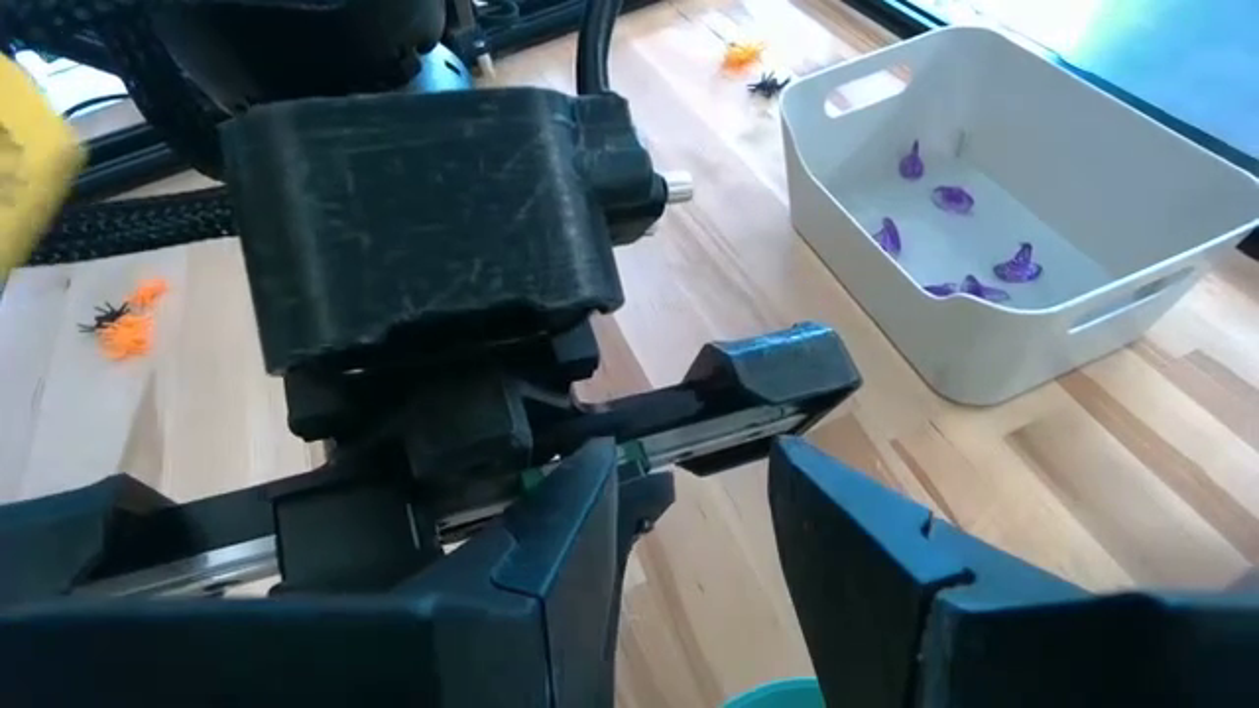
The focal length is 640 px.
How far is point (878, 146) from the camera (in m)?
0.403
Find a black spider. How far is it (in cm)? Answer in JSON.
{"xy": [111, 313], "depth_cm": 44.6}
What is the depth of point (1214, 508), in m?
0.268
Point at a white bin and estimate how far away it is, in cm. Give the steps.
Location: (1094, 187)
Edge pixels: (887, 48), (1138, 335)
Span in the image = √((1138 - 887)² + (335 - 48)²) = 381 px
True span ≈ 20.2 cm
Distance from the camera = focal length × true span / span in the image = 640 × 20.2 / 381 = 33.9 cm
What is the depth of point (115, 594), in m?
0.107
